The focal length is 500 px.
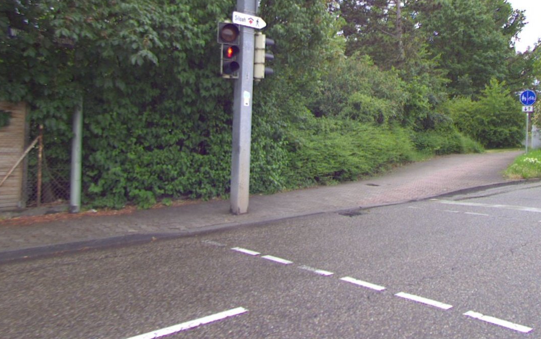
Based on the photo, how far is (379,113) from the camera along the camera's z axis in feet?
59.8

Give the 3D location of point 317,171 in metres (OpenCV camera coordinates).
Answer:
(1.28, 0.05, 13.54)

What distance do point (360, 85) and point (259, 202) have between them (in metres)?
10.00

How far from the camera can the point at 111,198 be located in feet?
30.5

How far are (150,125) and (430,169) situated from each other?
462 inches

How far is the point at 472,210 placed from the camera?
9.65 metres

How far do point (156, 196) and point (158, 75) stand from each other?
2.35m

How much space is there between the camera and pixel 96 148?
9487 millimetres

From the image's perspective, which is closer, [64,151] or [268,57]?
[64,151]

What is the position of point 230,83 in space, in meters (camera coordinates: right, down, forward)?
(-0.78, -1.63, 9.94)

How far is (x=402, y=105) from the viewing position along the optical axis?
71.7ft

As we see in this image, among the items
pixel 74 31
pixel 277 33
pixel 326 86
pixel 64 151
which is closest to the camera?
pixel 74 31

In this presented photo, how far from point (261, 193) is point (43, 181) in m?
4.34

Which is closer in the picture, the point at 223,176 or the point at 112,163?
the point at 112,163

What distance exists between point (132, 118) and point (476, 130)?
32222 millimetres

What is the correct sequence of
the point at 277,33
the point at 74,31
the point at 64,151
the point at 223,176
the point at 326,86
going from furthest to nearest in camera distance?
1. the point at 326,86
2. the point at 223,176
3. the point at 277,33
4. the point at 64,151
5. the point at 74,31

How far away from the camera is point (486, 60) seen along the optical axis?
46.2 meters

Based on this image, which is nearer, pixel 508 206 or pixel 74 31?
pixel 74 31

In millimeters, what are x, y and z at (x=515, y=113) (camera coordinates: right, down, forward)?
(18508, -4022, 36639)

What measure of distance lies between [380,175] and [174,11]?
9.91 meters

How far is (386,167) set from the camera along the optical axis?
19.5m

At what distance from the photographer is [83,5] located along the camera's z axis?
772 centimetres

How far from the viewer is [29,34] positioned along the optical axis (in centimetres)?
792
